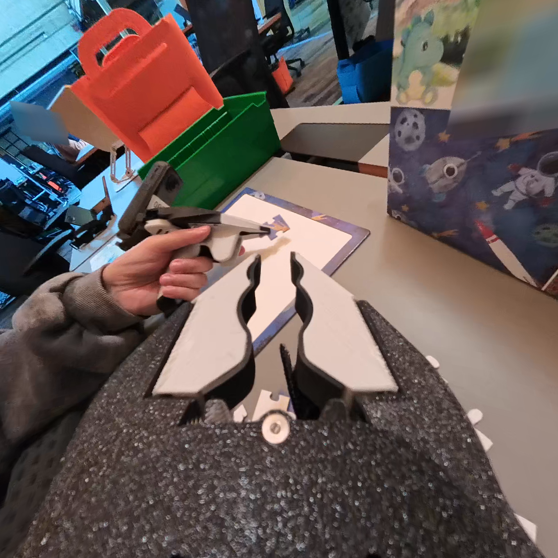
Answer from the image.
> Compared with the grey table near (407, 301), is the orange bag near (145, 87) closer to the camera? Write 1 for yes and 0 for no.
0
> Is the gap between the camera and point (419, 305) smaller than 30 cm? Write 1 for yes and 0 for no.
1
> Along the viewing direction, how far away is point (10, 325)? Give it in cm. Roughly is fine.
286
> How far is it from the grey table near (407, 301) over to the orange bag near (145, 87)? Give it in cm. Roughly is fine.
73
